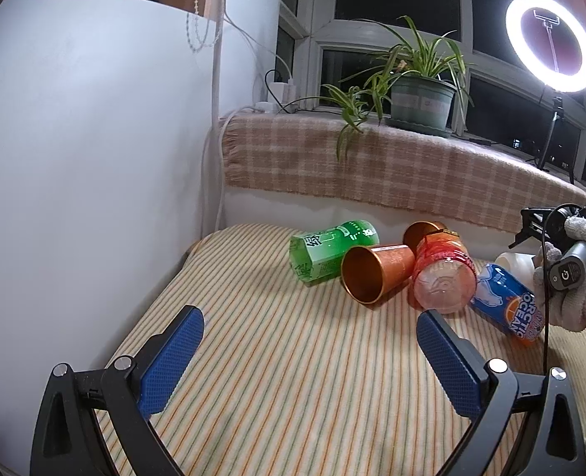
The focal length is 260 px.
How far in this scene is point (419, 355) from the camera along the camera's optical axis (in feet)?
0.753

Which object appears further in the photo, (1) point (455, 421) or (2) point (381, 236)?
(2) point (381, 236)

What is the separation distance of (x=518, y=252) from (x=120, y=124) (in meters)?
0.707

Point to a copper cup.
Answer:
(374, 276)

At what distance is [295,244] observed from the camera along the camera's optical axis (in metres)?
0.333

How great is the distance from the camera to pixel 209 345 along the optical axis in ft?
0.788

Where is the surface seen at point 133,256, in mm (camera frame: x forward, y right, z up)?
(309, -224, -26)

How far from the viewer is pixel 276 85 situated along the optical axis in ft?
1.816

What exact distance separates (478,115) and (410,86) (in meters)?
0.822

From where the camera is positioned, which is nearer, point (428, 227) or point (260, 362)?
point (260, 362)

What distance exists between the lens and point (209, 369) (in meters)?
0.215

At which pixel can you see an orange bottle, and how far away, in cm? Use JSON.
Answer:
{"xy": [442, 276], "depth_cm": 25.8}

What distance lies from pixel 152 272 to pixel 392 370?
35.2 cm

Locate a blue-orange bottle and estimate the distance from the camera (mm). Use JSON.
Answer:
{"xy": [507, 303], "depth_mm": 229}

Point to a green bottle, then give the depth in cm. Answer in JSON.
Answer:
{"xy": [332, 255], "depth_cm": 31.7}

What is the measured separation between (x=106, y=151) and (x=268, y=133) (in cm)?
26.9

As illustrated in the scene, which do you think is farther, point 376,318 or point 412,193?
point 412,193

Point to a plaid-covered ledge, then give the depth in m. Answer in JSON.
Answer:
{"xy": [390, 173], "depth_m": 0.395}

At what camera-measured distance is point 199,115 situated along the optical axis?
1.274ft

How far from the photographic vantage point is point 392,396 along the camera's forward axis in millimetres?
193

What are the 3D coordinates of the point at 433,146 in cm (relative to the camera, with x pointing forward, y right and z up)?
(35.5, 22.6, 15.0)

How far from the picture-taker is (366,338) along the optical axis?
256 mm
